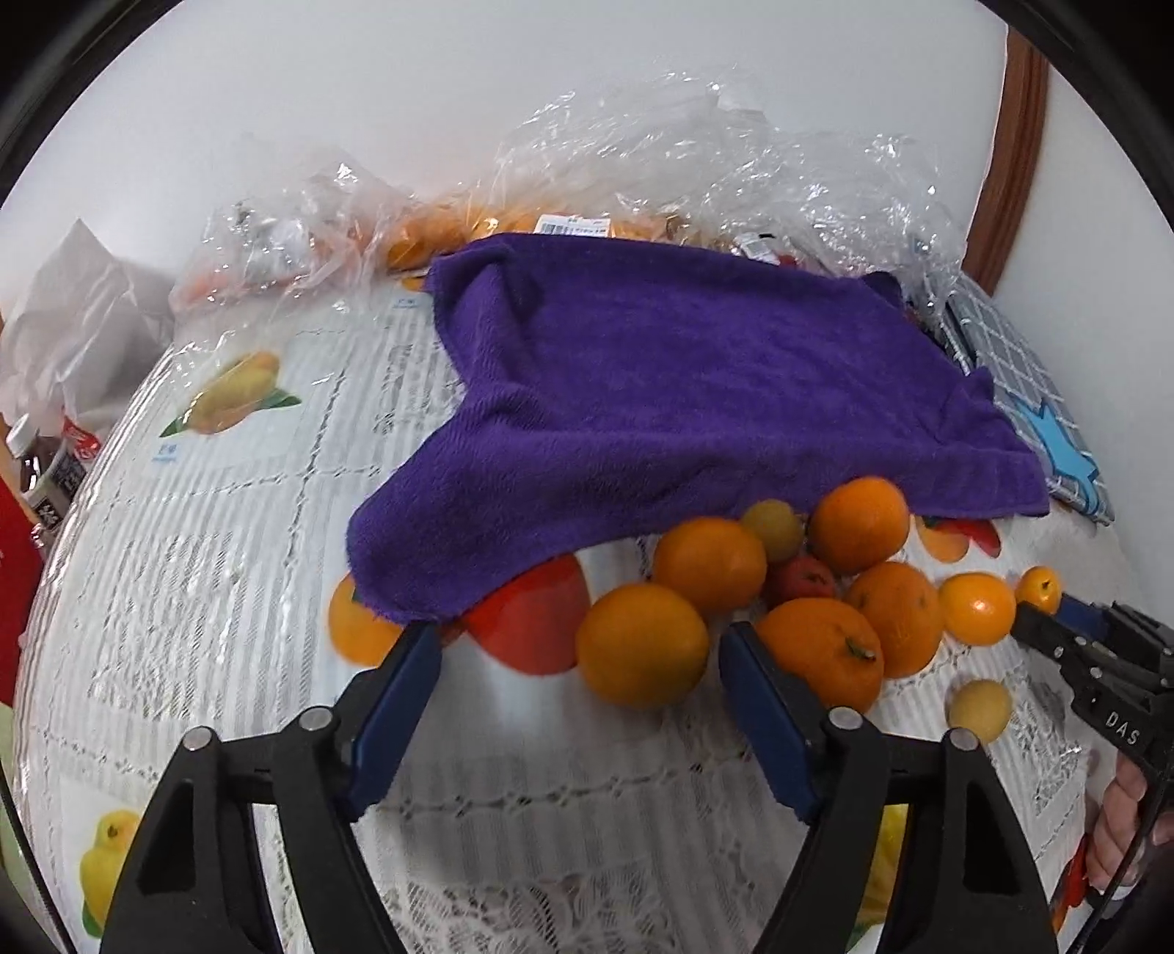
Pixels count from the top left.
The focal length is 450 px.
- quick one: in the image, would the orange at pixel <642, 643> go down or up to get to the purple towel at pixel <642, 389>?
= up
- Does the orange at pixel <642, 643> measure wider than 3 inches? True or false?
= false
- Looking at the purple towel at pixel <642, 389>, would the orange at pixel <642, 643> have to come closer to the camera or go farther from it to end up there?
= farther
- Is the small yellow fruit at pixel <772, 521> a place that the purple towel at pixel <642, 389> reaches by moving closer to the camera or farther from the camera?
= closer
